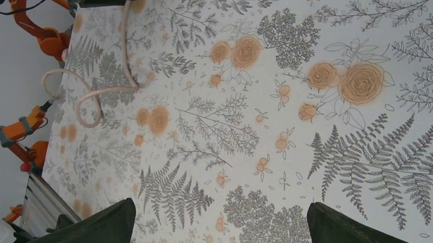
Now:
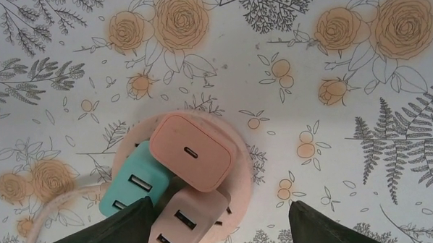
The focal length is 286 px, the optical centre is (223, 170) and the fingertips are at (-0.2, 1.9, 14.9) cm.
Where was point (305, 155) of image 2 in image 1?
[280, 147]
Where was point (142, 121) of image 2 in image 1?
[208, 100]
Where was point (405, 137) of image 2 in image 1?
[342, 155]
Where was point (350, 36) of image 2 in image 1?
[327, 81]
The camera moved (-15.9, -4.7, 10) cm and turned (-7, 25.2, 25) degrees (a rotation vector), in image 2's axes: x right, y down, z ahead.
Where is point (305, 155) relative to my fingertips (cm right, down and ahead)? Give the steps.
Same point in image 1: (280, 147)
Lens distortion: small
Corrected for the turn = (280, 147) rotated by (7, -25.2, -25) degrees = (132, 116)
Parallax in x = 132 - 305 = -173 px
Pixels from centre = 132 - 223 = -91 px
Depth = (focal length * move right - pixels from centre * move ahead) / parallax = (286 * (-15.9) - (-91) * 10) / (-173) = (-4547.4 - (-910)) / (-173) = -3637.4 / (-173) = 21.0 cm
Right of the camera = (x - centre x) * depth / focal length = (305 - 223) * 21.0 / 286 = 6.0 cm
Down from the camera = (y - centre y) * depth / focal length = (155 - 170) * 21.0 / 286 = -1.1 cm
Offset = (right, down, depth) - fingertips = (6.0, -1.1, 21.0) - (-0.2, 1.9, 14.9) = (6.2, -3.0, 6.1) cm
Between the fingers? no
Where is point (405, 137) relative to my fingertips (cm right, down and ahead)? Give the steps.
Same point in image 1: (342, 155)
Lens distortion: small
Corrected for the turn = (342, 155) rotated by (7, -25.2, -25) degrees = (191, 102)
Parallax in x = 191 - 405 = -214 px
Pixels from centre = 191 - 223 = -32 px
Depth = (focal length * move right - pixels from centre * move ahead) / parallax = (286 * (-15.9) - (-32) * 10) / (-214) = (-4547.4 - (-320)) / (-214) = -4227.4 / (-214) = 19.8 cm
Right of the camera = (x - centre x) * depth / focal length = (405 - 223) * 19.8 / 286 = 12.6 cm
Down from the camera = (y - centre y) * depth / focal length = (137 - 170) * 19.8 / 286 = -2.3 cm
Offset = (right, down, depth) - fingertips = (12.6, -2.3, 19.8) - (-0.2, 1.9, 14.9) = (12.8, -4.2, 4.9) cm
Between the fingers? no
